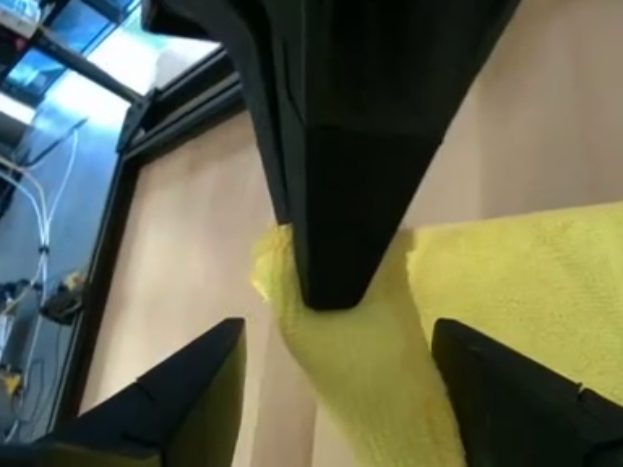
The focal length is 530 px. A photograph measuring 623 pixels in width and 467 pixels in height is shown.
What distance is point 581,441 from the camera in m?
0.061

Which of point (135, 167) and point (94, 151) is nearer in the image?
point (135, 167)

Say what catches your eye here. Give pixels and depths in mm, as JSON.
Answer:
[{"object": "hanging strip", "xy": [378, 399], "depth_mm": 104}]

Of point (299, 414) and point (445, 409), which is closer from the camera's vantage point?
point (445, 409)

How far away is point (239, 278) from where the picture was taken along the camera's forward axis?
37.4 centimetres

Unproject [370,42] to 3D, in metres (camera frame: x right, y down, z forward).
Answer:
(0.009, -0.031, 0.087)

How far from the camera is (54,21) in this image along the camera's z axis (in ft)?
6.634

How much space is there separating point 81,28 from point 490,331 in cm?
345.3

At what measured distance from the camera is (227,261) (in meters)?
0.393

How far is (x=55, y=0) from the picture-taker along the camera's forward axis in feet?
6.336

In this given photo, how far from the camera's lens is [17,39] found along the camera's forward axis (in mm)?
1987

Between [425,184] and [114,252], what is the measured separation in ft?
1.179

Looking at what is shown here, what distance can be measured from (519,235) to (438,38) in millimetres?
174

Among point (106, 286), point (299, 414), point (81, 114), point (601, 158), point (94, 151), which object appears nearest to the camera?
point (601, 158)

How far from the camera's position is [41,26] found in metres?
2.010

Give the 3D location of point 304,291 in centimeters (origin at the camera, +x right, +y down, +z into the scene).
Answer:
(-0.2, 1.2, 11.0)

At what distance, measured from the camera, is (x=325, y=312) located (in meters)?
0.110

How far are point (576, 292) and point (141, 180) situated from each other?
459 millimetres
